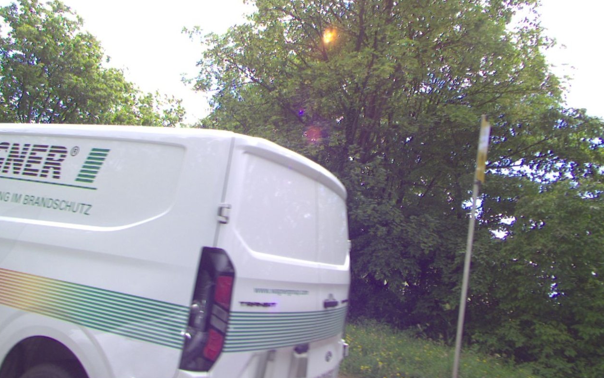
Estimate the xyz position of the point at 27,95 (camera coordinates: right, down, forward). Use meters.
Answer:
(-16.02, -5.22, 27.11)

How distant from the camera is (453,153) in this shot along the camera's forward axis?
42.5ft

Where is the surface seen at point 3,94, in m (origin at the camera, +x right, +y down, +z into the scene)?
(-16.14, -4.87, 25.08)

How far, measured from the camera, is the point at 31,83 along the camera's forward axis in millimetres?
23973

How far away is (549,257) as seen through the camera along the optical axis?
8.32 metres

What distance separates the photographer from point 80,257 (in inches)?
87.8

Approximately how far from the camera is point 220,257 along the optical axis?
2.05 metres

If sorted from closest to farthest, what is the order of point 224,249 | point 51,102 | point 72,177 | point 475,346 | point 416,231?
point 224,249 < point 72,177 < point 475,346 < point 416,231 < point 51,102

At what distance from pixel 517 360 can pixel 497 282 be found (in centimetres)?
142

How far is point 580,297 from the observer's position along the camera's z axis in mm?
8571

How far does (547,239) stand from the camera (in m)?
8.48

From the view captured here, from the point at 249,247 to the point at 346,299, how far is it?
126 cm

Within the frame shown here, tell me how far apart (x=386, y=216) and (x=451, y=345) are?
128 inches

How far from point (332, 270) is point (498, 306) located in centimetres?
952

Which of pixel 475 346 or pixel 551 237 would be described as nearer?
pixel 551 237

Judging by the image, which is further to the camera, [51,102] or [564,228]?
[51,102]

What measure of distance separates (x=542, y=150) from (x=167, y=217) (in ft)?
45.0

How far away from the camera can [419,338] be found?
10014 mm

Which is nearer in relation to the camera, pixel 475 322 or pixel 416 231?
pixel 475 322

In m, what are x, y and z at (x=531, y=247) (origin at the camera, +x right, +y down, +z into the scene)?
(3.97, 1.01, 8.41)

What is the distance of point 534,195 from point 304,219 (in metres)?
8.00

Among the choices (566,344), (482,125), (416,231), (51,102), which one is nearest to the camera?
(482,125)

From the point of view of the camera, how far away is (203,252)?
2.08 m
